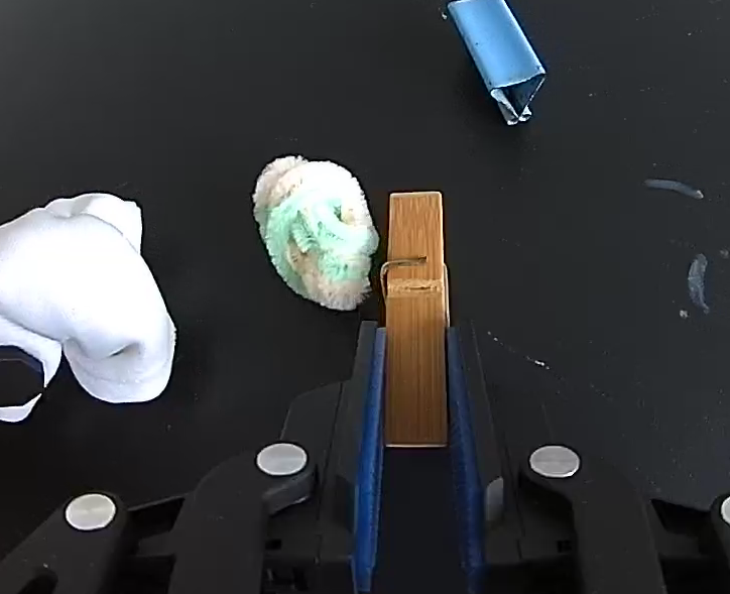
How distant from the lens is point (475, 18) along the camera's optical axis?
14.5 centimetres

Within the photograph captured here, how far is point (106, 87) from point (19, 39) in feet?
0.206

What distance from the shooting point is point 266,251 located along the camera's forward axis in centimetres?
15.5

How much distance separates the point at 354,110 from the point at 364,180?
0.074ft

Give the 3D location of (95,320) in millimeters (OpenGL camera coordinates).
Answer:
(-53, -6, -114)

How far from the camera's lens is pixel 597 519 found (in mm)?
70

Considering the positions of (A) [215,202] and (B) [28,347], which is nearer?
(B) [28,347]

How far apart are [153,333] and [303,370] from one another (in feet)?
0.119

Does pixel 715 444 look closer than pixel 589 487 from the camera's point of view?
No

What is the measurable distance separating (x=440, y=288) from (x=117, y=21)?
155mm

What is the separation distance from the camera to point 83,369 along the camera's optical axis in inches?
4.99

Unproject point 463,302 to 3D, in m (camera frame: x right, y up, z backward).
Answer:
(0.023, -0.001, -0.142)

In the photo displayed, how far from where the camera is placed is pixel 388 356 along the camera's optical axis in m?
0.125

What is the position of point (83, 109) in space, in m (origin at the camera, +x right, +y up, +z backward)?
(-0.094, 0.058, -0.183)

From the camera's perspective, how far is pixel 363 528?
0.079 meters

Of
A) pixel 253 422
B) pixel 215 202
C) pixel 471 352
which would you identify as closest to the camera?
pixel 471 352

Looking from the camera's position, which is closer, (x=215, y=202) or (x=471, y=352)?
(x=471, y=352)

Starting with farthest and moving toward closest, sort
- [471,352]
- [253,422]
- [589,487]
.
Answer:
[253,422]
[471,352]
[589,487]

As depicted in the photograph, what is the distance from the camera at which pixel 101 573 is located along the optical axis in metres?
0.064

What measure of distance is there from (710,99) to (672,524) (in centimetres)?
12.5

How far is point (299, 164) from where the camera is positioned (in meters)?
0.138

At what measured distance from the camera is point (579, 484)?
7.7 cm

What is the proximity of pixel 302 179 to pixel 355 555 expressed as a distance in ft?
0.281
